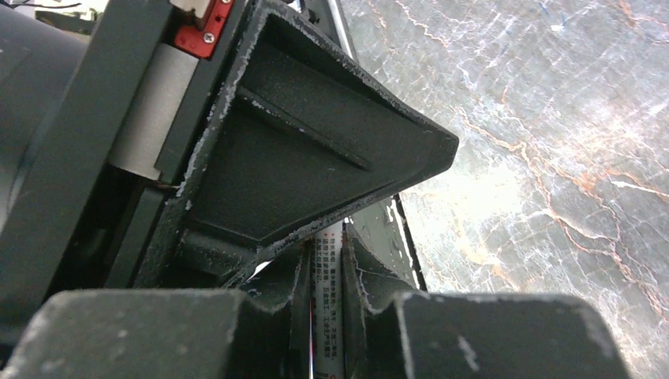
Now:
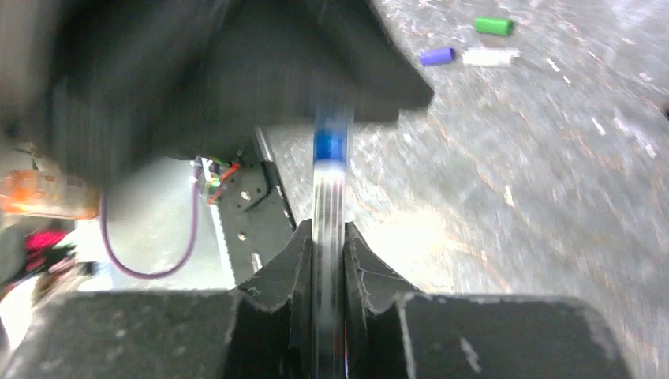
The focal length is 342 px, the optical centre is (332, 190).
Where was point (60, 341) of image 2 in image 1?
on the gripper
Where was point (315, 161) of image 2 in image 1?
moved
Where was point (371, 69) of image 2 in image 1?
moved
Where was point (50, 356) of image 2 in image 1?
on the gripper
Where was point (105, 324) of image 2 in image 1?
on the gripper
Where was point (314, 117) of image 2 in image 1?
moved
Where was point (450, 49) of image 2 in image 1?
out of view
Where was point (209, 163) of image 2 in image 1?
hidden
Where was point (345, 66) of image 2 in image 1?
moved
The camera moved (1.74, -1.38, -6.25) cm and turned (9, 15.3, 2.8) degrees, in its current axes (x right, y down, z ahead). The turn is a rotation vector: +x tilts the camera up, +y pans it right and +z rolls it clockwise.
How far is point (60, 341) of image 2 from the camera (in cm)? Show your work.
In image 1: it moves with the camera, so can't triangulate
Depth ≈ 3.2 cm
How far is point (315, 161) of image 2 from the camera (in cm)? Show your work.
In image 1: it moved, so can't triangulate
Depth ≈ 12.0 cm
